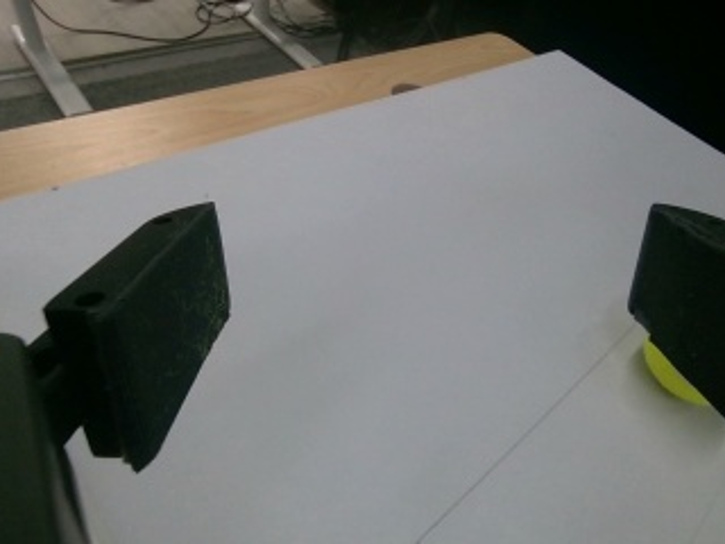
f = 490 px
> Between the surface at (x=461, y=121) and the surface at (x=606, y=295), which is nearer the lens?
The surface at (x=606, y=295) is the nearer one.
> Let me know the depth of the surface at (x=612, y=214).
41.1 centimetres from the camera.
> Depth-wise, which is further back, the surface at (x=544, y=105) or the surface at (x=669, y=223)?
The surface at (x=544, y=105).
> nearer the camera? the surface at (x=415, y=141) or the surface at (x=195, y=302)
I'd say the surface at (x=195, y=302).
